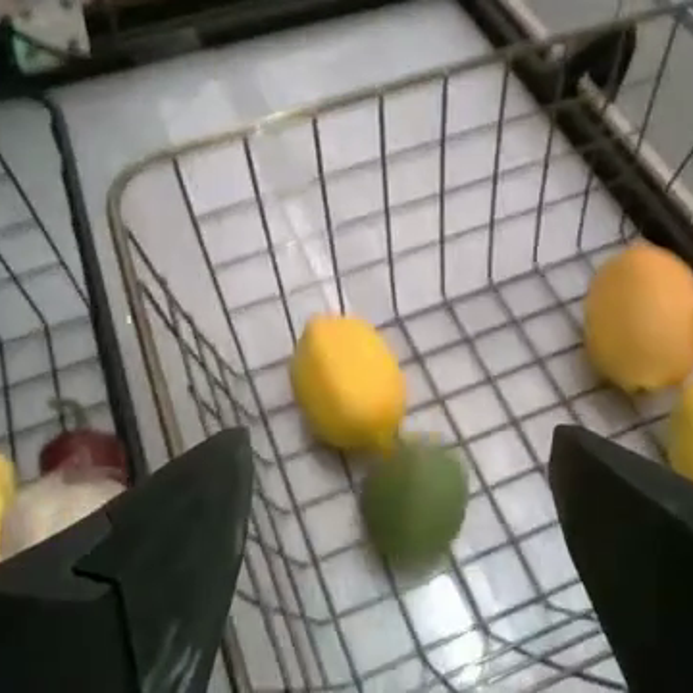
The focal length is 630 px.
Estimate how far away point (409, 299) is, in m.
0.357
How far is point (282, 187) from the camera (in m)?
0.409
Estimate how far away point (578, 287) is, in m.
0.356
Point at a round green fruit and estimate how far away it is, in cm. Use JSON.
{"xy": [416, 489], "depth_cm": 25.2}
